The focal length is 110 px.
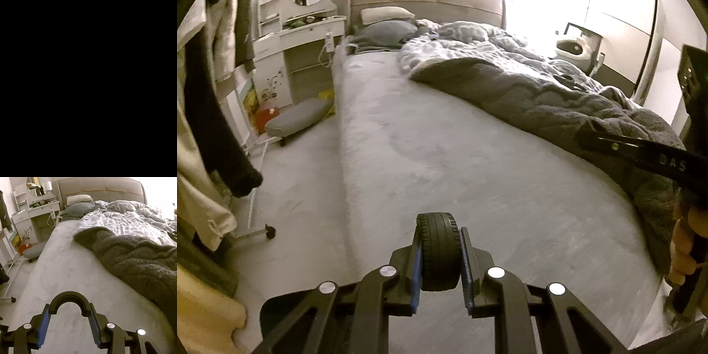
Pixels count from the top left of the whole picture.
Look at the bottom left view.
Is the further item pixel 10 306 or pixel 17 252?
pixel 17 252

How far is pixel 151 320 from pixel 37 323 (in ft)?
0.812

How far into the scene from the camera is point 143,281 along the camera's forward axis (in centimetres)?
24.5

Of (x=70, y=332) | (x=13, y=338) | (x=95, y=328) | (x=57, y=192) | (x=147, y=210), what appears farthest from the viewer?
(x=57, y=192)

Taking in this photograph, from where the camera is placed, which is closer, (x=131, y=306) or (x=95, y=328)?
(x=95, y=328)

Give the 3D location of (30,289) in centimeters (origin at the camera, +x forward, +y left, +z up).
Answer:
(31.4, 19.6, -7.8)

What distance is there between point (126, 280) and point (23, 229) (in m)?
1.699

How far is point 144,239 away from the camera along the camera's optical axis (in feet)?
1.122

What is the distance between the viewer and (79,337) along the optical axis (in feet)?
0.601

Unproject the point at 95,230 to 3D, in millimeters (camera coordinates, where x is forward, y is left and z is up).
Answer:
(440, -33, 151)

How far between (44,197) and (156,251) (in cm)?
179.6

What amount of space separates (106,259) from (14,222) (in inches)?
65.35

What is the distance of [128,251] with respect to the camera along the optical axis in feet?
1.092

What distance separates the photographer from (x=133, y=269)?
27.5 centimetres

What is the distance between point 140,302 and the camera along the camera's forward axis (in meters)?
0.241

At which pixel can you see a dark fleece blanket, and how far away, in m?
(155, 269), 0.232 m

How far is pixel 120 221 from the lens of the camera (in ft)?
2.592

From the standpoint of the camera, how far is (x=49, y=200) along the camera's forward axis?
1.415 m
